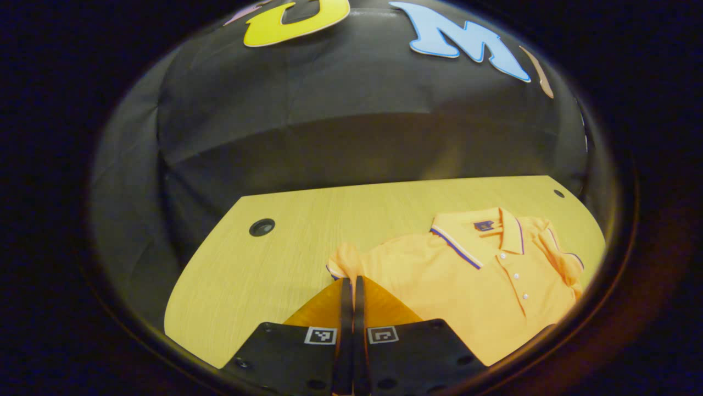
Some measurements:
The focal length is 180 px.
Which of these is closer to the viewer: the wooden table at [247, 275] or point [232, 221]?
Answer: wooden table at [247, 275]
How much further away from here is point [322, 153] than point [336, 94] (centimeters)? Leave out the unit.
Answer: 8.0
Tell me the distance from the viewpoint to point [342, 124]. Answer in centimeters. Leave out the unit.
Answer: 34.4
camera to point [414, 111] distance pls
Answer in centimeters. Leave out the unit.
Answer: 31.4
